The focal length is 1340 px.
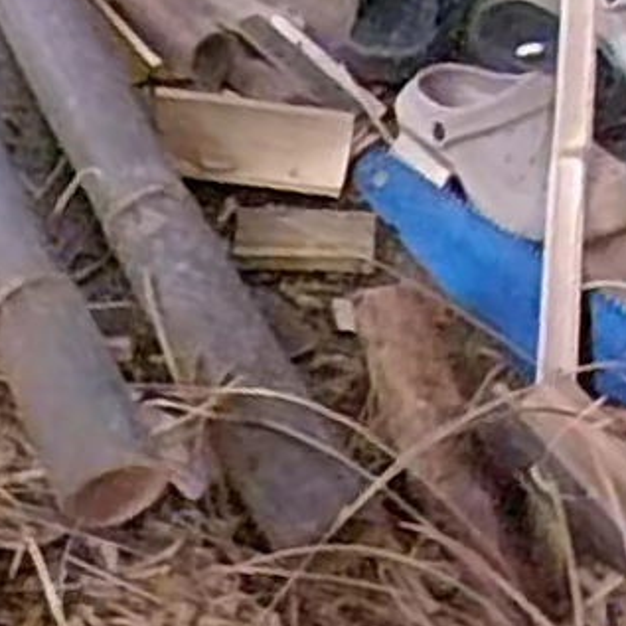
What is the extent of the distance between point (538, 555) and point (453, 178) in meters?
0.34

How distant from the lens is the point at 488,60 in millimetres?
1195

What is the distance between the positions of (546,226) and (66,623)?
47.1 cm

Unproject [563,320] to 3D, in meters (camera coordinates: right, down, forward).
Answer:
(0.180, 0.006, 0.976)

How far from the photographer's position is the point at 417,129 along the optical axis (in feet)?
3.71

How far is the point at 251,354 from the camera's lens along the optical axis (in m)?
0.92

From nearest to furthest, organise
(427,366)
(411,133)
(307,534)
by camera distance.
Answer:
1. (307,534)
2. (427,366)
3. (411,133)

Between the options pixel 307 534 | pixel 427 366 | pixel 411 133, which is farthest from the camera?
pixel 411 133

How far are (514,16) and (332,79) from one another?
0.582 feet

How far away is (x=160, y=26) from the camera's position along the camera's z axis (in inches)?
46.98

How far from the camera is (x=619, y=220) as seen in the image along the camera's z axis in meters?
1.06

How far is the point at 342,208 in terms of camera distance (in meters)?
1.12

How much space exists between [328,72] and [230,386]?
0.43 meters

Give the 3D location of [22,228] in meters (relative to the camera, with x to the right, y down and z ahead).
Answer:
(-0.218, -0.063, 1.007)

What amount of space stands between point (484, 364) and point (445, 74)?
29.4 cm

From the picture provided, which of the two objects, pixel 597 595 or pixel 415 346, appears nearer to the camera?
pixel 597 595

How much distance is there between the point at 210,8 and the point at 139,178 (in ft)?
0.88

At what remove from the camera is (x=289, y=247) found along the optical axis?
3.523ft

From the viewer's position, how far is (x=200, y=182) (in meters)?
1.10

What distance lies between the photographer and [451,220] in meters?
1.08

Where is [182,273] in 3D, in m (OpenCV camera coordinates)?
(-0.094, -0.028, 0.965)

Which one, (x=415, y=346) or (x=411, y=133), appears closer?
(x=415, y=346)

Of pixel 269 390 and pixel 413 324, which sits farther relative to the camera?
pixel 413 324
